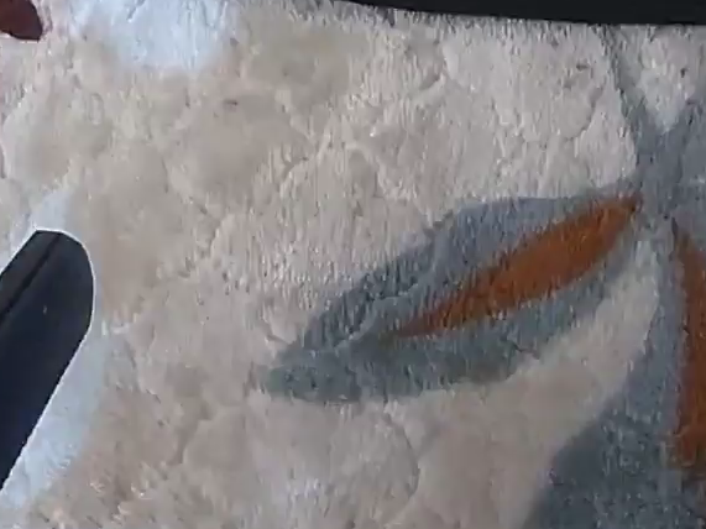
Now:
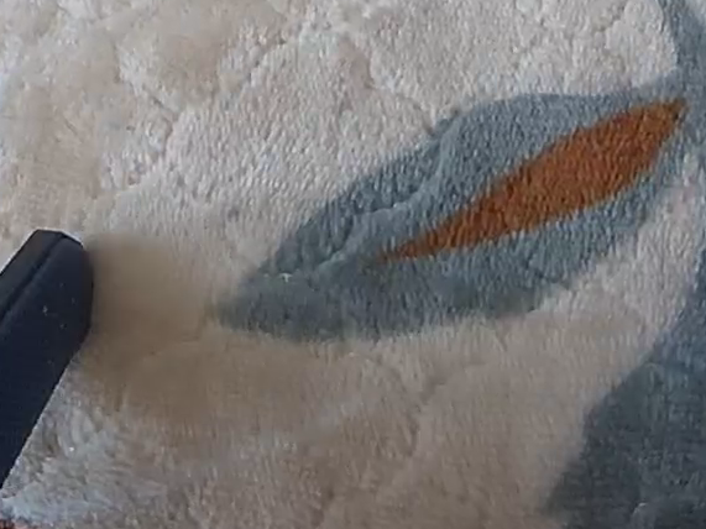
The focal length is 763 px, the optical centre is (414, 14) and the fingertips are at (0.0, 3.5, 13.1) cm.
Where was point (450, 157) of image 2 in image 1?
[443, 253]
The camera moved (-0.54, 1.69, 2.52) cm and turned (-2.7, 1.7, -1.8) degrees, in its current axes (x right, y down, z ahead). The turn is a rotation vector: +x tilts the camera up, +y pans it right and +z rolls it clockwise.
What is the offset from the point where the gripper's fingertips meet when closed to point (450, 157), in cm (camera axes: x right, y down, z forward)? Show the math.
Same point in image 1: (443, 253)
Lens distortion: too large to triangulate
Depth by eye: about 11.7 cm
Right of the camera = (x - centre x) * depth / focal length = (450 - 414) * 11.7 / 763 = 0.6 cm
Down from the camera = (y - centre y) * depth / focal length = (157 - 14) * 11.7 / 763 = 2.2 cm
Offset = (right, down, depth) - fingertips = (0.6, 2.2, 11.7) - (0.0, 3.5, 13.1) = (0.6, -1.3, -1.4) cm
Is that point where the fingertips would close? maybe
